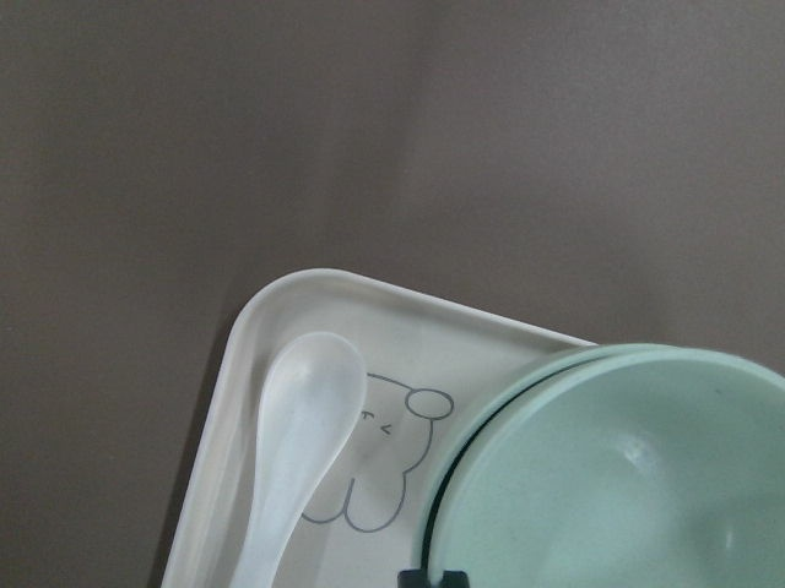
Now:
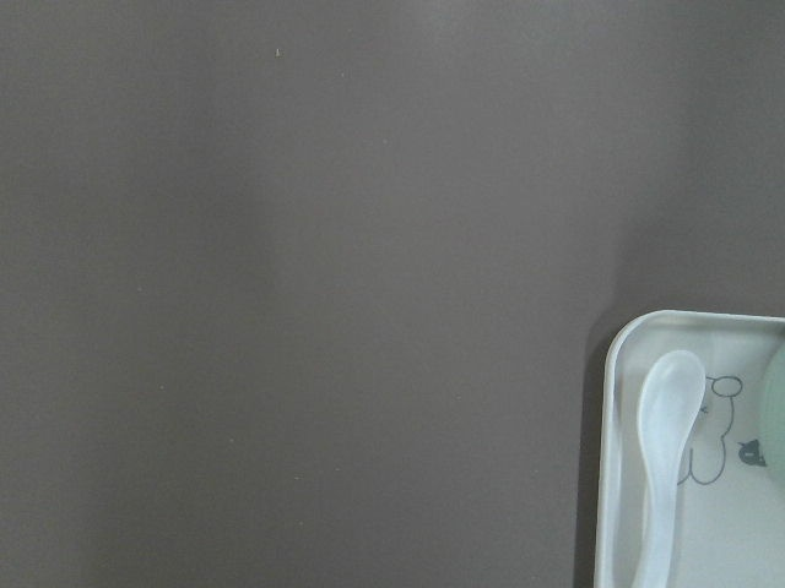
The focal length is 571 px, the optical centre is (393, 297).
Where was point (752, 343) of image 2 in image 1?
[486, 352]
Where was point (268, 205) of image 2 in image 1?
out of view
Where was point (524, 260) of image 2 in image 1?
[152, 148]
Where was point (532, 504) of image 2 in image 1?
[96, 502]
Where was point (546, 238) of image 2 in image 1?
[195, 122]
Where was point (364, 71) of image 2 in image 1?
out of view
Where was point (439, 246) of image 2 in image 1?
[18, 96]
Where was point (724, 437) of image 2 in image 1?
[408, 474]
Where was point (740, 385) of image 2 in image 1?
[450, 406]
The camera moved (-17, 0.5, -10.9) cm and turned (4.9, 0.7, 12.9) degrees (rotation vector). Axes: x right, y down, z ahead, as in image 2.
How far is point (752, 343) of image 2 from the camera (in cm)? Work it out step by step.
In image 1: (486, 352)
Lens distortion: small
With the camera's turn undone = (486, 352) rotated by (-4.9, -0.7, -12.9) degrees = (495, 380)
Parallax in x = 495 - 752 = -257 px
Pixels from centre = 495 - 393 = 102 px
Depth = (focal length · move right - pixels from centre · move ahead) / parallax = (571 · (-17) - 102 · (-10.9)) / (-257) = (-9707 - (-1111.8)) / (-257) = -8595.2 / (-257) = 33.4 cm
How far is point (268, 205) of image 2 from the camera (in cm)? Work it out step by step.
In image 1: out of view, so can't triangulate
Estimated depth ≈ 29.9 cm
